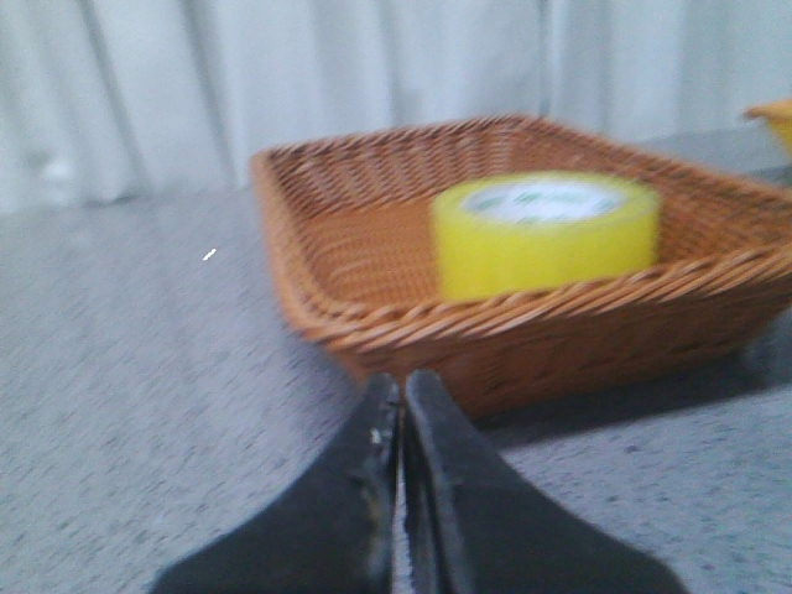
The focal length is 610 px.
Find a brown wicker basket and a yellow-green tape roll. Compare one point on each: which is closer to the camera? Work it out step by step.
Brown wicker basket: at (348, 201), depth ≈ 48.6 cm
Yellow-green tape roll: at (542, 229), depth ≈ 26.5 cm
Comparison: 26.5 < 48.6
Closer: yellow-green tape roll
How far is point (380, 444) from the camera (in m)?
0.082
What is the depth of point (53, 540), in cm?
20.7
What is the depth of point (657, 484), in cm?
20.9
